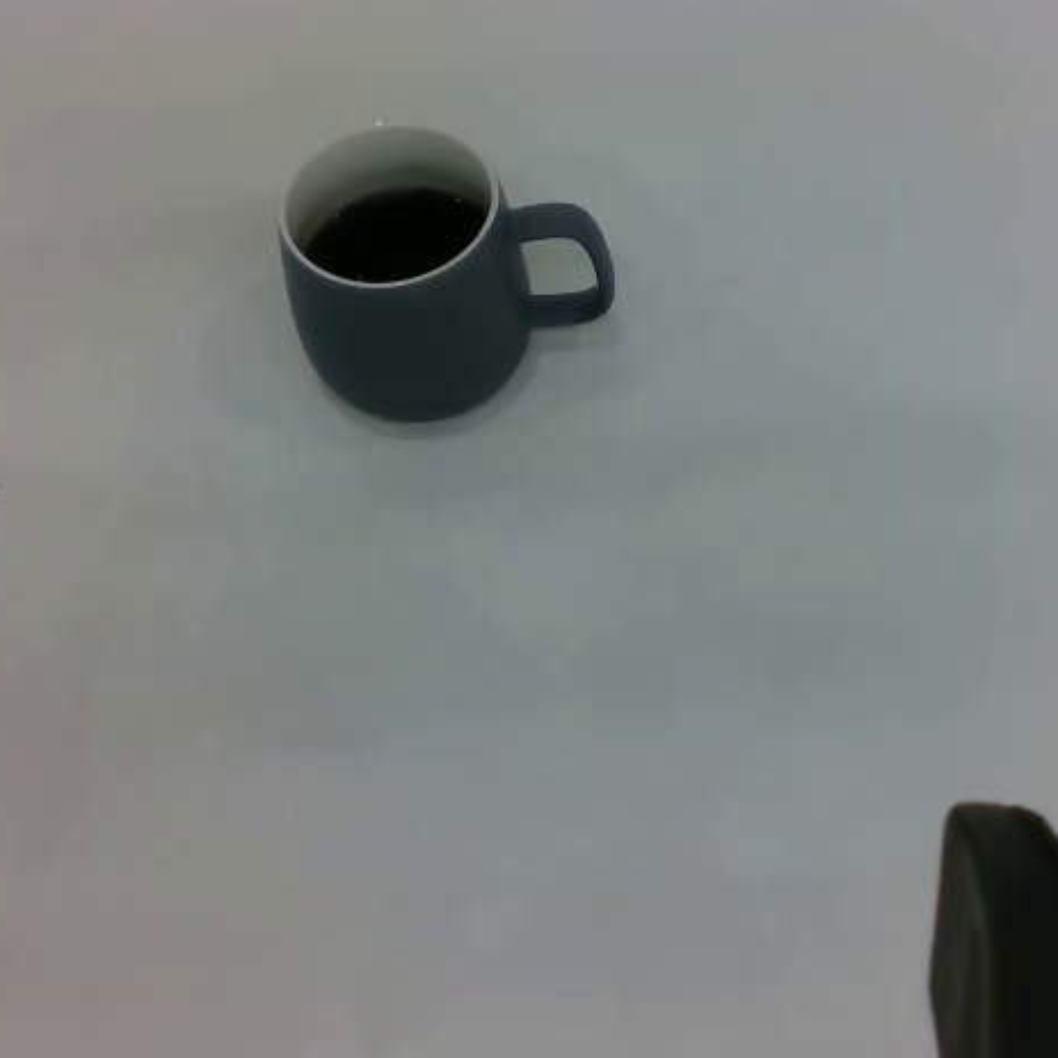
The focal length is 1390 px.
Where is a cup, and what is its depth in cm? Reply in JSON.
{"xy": [412, 339], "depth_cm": 52.7}
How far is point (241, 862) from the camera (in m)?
0.483
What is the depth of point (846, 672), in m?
0.520
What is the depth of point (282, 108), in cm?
67.1
